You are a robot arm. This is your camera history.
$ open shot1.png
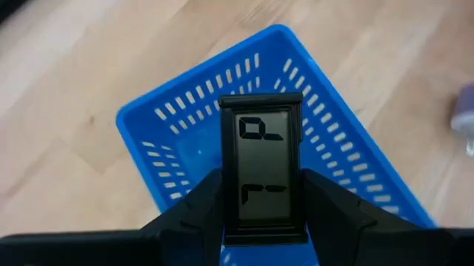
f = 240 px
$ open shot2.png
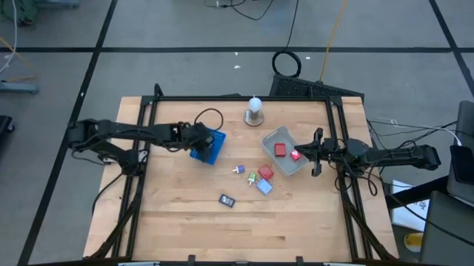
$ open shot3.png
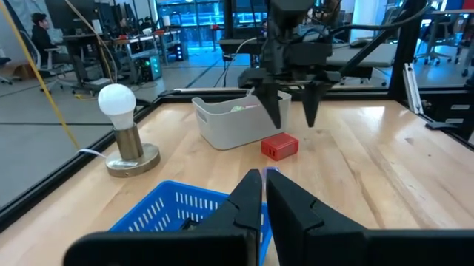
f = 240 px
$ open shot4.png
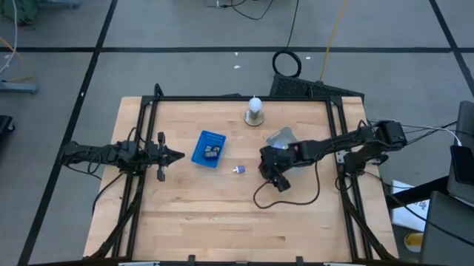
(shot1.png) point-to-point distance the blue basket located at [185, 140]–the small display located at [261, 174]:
5 in
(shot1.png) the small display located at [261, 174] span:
2 in
